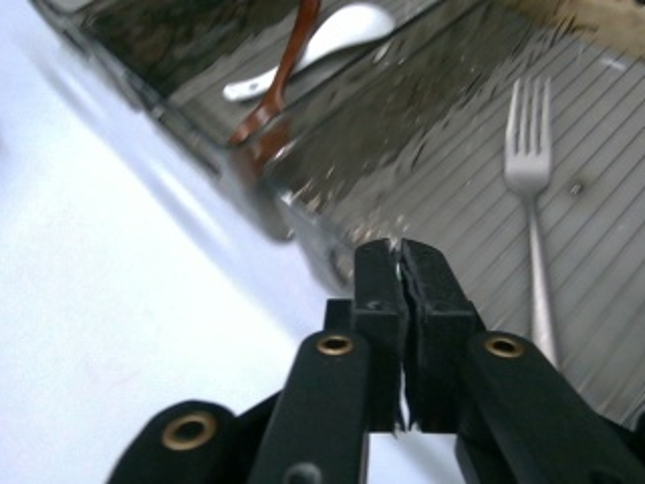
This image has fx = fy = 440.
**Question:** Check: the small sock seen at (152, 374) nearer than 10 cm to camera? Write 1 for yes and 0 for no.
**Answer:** Not visible

**Question:** Find a silver fork and give the pixel.
**Answer:** (531, 170)

**Question:** Tell me the distance from the viewpoint to the brown-red spoon.
**Answer:** Approximately 28.0 cm

**Question:** what is distance of point (136, 194) to the camera
**Answer:** Approximately 28.3 cm

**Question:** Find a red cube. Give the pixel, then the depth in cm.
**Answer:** Not found

**Question:** What distance is point (25, 321) from the camera at?
**Answer:** Approximately 24.8 cm

